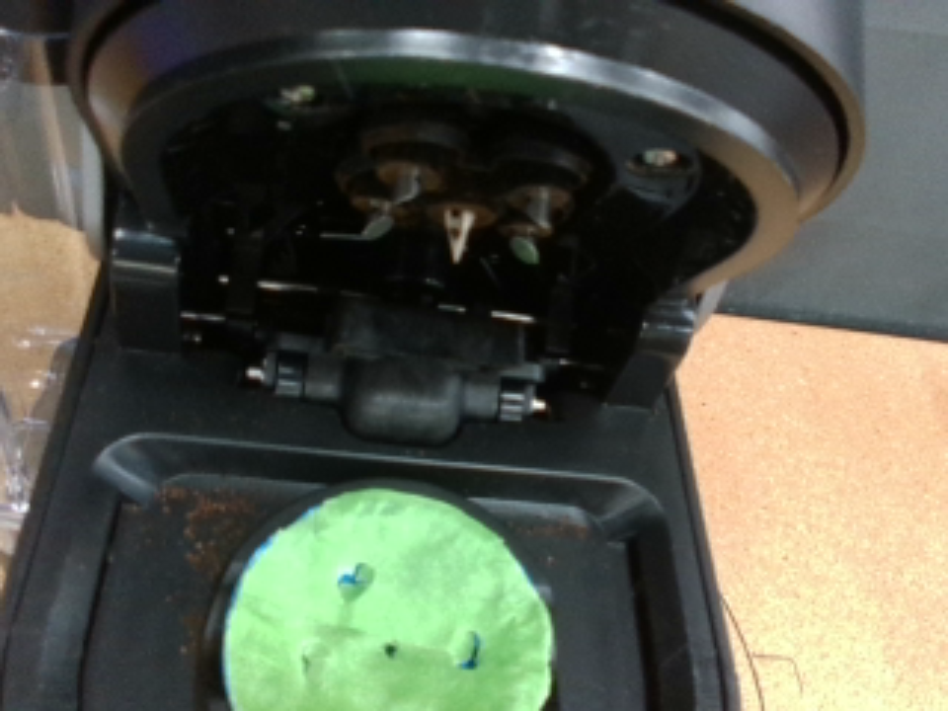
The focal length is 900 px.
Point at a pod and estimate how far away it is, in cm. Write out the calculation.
Position in the image: (386, 614)
Endpoints: (217, 596), (543, 596)
Size in pixels = 543 − 217 = 326 px
Actual size ≈ 5.4 cm
Depth = focal length × actual size / size in pixels = 900 × 5.4 / 326 = 14.9 cm
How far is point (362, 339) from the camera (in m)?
0.145
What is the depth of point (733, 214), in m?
0.130
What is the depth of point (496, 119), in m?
0.120
